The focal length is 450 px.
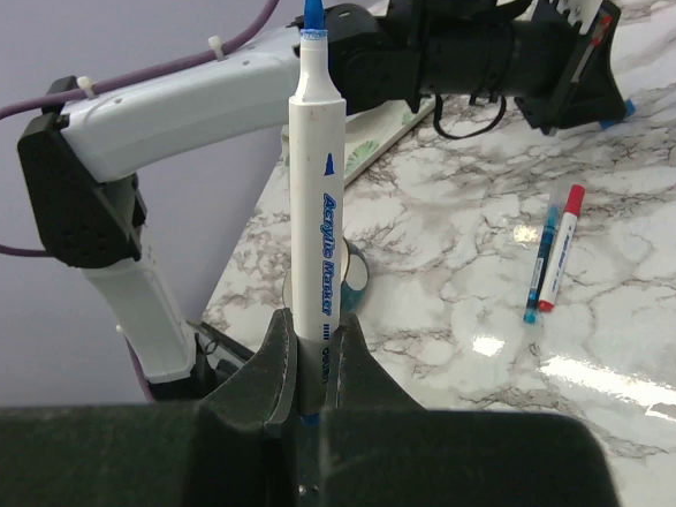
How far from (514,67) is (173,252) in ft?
2.221

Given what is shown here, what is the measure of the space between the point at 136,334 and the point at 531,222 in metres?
0.420

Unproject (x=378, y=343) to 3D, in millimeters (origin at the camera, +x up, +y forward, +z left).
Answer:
(-103, 510, -46)

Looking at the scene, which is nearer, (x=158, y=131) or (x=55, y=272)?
(x=158, y=131)

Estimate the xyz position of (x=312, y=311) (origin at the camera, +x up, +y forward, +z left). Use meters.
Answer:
(-0.014, 0.111, 0.006)

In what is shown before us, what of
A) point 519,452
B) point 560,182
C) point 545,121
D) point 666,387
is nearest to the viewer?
point 519,452

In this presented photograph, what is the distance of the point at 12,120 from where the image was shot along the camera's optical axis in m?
0.668

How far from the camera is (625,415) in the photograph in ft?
1.034

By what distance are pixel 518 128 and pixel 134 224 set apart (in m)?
0.416

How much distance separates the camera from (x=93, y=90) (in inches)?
12.70

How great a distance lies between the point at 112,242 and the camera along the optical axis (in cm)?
36.3

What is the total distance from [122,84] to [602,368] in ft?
1.354

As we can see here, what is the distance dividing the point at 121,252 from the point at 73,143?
0.314 ft

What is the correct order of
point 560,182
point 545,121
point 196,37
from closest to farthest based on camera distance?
point 545,121, point 560,182, point 196,37

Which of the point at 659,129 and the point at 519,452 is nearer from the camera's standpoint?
the point at 519,452

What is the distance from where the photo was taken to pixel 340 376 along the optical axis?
0.299 feet

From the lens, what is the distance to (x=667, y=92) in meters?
0.402

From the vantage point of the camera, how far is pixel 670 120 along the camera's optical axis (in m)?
0.389

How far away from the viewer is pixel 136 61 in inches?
30.09

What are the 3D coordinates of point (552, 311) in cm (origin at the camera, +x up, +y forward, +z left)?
(-5.0, 38.7, -18.5)

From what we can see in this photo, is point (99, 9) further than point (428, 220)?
Yes

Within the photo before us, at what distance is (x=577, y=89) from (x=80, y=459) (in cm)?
43.6

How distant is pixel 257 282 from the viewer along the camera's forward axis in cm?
75.7
